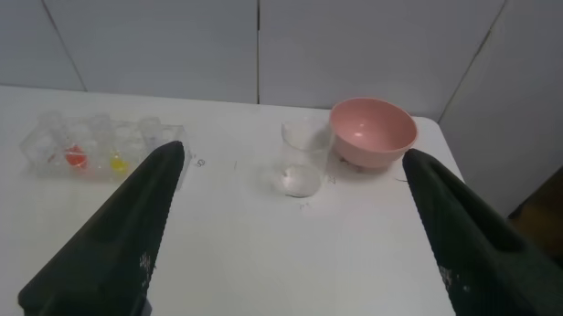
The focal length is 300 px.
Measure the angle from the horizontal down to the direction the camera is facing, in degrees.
46°.
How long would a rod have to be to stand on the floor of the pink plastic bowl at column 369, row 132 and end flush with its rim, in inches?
2.5 inches.
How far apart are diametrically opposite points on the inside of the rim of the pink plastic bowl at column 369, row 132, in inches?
5.6 inches.
